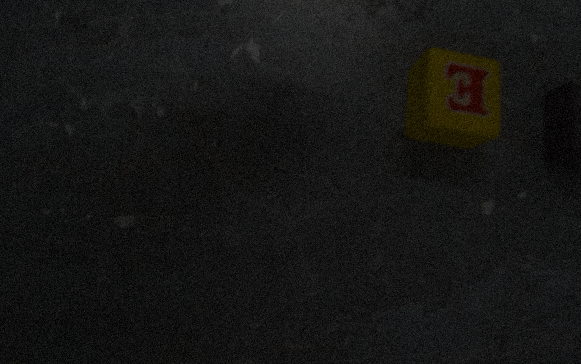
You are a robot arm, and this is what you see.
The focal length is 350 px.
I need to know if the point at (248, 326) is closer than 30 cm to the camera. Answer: Yep.
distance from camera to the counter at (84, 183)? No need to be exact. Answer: 13 cm.
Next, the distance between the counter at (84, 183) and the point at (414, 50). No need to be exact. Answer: 14 cm.
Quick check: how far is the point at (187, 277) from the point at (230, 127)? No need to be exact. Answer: 5 cm.
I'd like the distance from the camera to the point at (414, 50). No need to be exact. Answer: 14 cm.
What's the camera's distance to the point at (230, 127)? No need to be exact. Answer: 13 cm.
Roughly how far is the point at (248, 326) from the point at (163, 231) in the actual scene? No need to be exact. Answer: 4 cm.
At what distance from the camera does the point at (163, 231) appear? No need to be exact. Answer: 13 cm.
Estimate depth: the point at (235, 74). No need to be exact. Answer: 14 cm.
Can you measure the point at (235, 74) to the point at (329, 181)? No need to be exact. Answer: 5 cm.
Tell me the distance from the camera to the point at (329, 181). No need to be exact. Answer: 13 cm.
